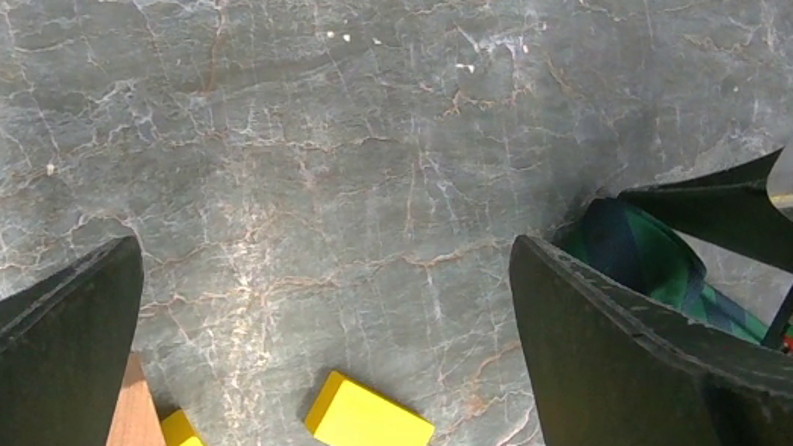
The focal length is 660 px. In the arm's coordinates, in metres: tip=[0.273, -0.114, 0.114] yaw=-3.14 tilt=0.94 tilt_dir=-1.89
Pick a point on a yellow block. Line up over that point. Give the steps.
Yellow block: pixel (357, 422)
Going straight down, the gripper lands at: (216, 218)
Gap right in the picture: about 0.054 m
Gap up in the picture: about -0.082 m
Picture right, in the arm's axes = (cos(yaw), sin(yaw)) = (cos(-3.14), sin(-3.14)) = (-1.000, -0.002)
Picture up, in the arm's axes = (-sin(yaw), cos(yaw)) = (0.002, -1.000)
Move = gap right * picture right + gap up * picture up = 0.054 * (-1.000, -0.002) + (-0.082) * (0.002, -1.000) = (-0.054, 0.082) m
Goal = tip + move = (0.273, -0.114) + (-0.054, 0.082) = (0.219, -0.032) m
Length of the move = sqrt((-0.054)^2 + 0.082^2) = 0.098 m
Lined up already (within 0.02 m)? 0.098 >= 0.02, so no
